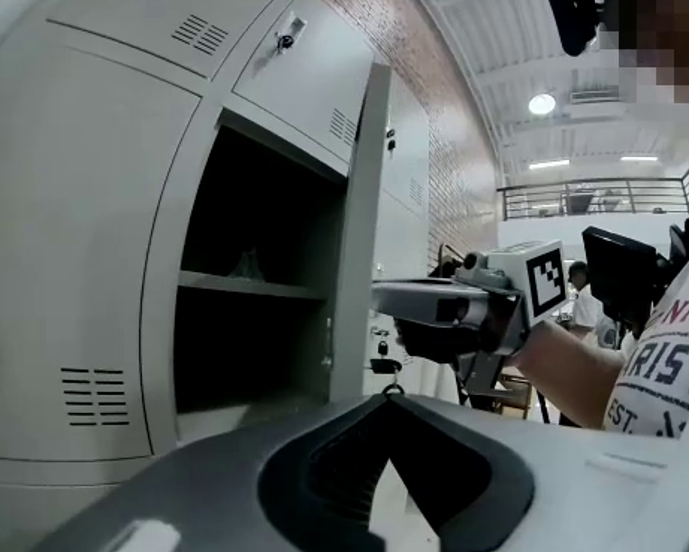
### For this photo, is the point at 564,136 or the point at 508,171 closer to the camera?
point at 564,136

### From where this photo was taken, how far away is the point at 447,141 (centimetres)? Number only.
204

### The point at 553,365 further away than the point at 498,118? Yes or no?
no

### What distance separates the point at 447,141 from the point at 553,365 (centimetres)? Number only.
257

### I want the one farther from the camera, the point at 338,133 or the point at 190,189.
point at 338,133

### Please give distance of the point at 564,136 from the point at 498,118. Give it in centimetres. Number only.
166

